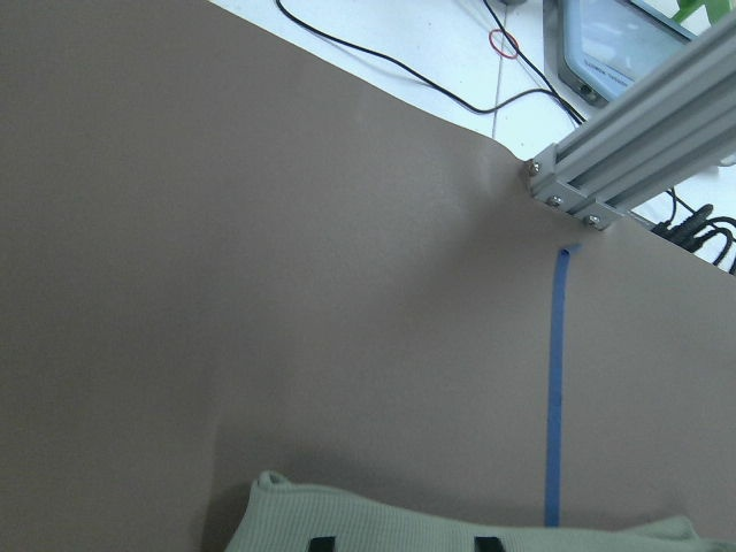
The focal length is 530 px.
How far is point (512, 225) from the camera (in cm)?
34.4
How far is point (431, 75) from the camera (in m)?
0.534
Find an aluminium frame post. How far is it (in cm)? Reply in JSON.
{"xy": [633, 148], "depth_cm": 30.6}
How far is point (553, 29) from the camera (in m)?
0.671
